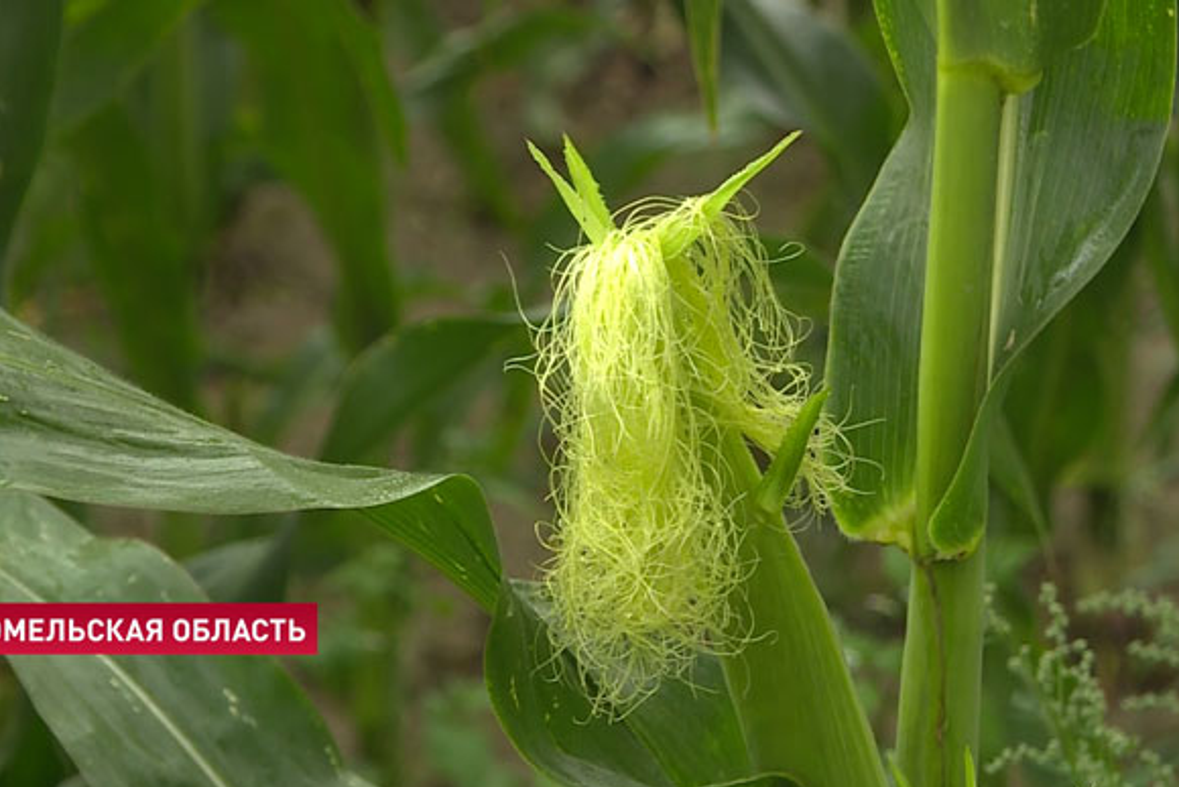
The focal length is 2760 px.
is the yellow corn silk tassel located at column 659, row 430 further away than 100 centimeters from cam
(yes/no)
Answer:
No
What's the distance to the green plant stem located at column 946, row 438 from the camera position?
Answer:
Around 79.9 centimeters
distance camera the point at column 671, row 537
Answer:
Around 74.1 centimeters
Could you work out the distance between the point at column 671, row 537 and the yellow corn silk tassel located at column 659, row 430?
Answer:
Around 3.0 centimeters
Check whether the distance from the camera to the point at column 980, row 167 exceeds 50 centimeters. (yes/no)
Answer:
Yes
